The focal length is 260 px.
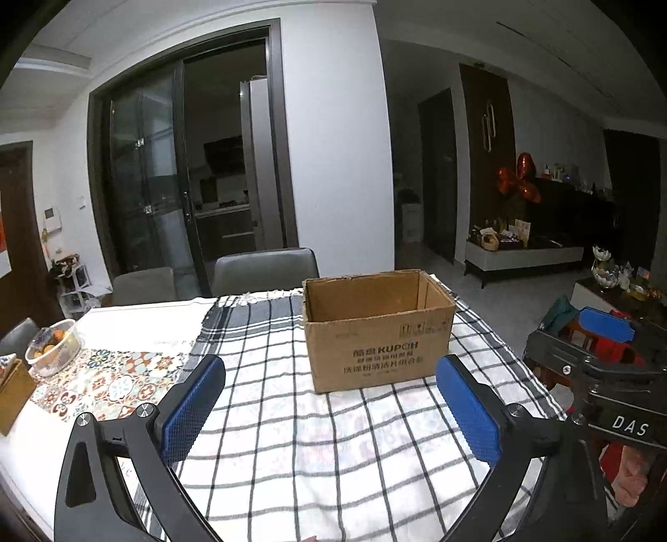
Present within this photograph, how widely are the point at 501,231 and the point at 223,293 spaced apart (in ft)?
8.524

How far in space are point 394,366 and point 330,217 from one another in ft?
3.974

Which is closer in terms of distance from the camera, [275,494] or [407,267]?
[275,494]

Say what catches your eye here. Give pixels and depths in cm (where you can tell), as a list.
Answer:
- checked cloth [291, 450]: 30.9 cm
- patterned mat [113, 380]
- open brown cardboard box [377, 333]: 36.1 cm

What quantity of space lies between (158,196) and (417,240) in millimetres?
3334

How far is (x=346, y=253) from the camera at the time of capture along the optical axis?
158.6 centimetres

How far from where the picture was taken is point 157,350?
1.762 feet

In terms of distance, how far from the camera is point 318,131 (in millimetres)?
1266

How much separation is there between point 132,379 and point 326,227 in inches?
50.63

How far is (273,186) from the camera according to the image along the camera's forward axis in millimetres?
1478

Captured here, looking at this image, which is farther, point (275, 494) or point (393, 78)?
point (393, 78)

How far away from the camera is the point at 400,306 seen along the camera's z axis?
0.515 m

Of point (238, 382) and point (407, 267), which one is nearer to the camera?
point (238, 382)

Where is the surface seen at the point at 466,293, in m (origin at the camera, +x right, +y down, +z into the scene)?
(1.254, 0.092, 2.133)

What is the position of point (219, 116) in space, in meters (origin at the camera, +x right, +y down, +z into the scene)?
(-1.544, -2.337, 2.784)

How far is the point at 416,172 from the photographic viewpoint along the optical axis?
333.5 centimetres

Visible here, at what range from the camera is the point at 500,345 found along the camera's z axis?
0.454m

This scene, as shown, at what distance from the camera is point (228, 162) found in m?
3.133
